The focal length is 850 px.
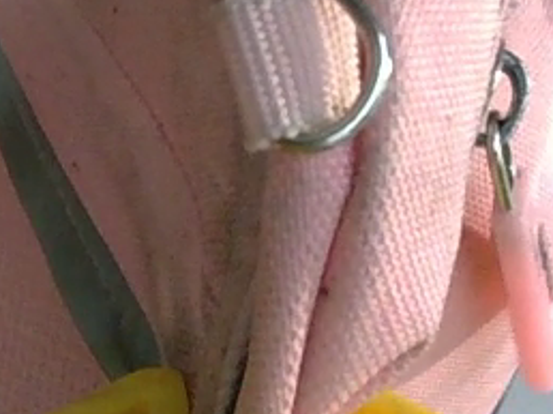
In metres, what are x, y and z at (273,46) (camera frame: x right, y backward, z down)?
(0.000, -0.068, -0.013)

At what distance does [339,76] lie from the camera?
7.1 centimetres

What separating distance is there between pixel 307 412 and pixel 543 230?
0.181 feet

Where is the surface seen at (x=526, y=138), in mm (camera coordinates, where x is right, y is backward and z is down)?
(32, -112, -9)

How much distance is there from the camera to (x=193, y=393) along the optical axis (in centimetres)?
8.6

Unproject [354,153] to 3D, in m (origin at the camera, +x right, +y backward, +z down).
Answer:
(0.006, -0.072, -0.005)

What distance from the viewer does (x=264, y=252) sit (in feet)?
0.236

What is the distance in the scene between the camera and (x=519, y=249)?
4.15 inches

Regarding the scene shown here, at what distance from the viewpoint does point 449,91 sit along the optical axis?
77 mm

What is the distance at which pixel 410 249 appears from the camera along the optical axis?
0.074 meters

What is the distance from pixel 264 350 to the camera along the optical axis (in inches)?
2.75

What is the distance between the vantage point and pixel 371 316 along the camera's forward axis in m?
0.071

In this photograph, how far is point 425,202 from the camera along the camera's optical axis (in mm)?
75
